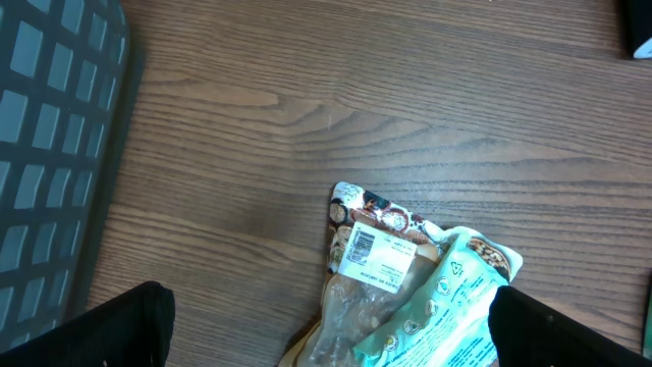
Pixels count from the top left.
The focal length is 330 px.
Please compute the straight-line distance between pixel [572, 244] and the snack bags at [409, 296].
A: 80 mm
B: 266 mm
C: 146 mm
C
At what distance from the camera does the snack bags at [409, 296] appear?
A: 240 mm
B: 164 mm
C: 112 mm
A
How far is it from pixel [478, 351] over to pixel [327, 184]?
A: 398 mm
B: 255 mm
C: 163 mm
C
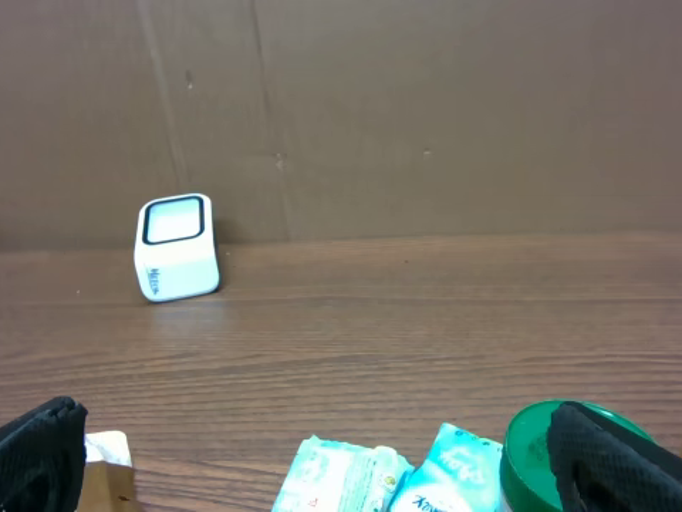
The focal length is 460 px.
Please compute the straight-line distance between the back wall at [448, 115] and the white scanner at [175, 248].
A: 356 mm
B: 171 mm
A
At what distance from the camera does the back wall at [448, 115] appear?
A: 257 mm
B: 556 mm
B
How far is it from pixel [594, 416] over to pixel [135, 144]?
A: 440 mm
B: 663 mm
B
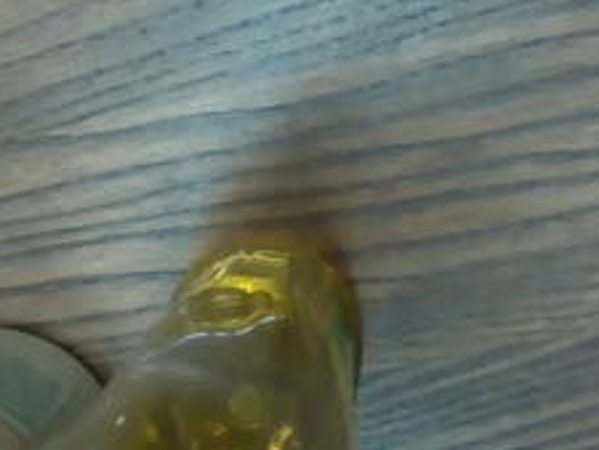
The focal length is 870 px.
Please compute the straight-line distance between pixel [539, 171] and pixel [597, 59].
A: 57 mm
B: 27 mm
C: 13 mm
B
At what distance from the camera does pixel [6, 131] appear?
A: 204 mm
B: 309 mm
A
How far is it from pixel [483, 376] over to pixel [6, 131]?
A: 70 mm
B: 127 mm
B
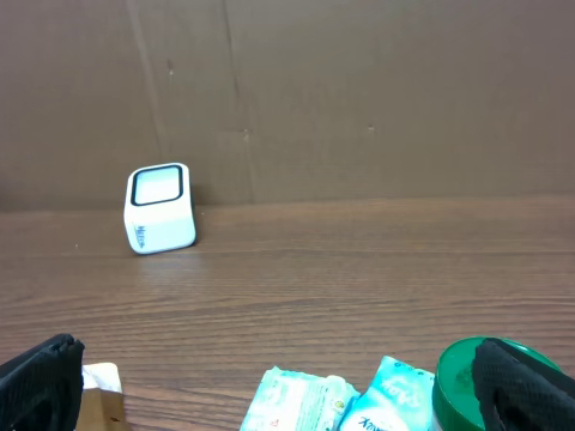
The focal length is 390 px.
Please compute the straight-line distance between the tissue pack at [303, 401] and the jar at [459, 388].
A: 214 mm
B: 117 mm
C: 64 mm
B
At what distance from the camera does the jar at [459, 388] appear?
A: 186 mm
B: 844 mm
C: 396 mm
A
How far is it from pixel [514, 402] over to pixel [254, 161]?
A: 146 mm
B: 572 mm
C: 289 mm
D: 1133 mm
B
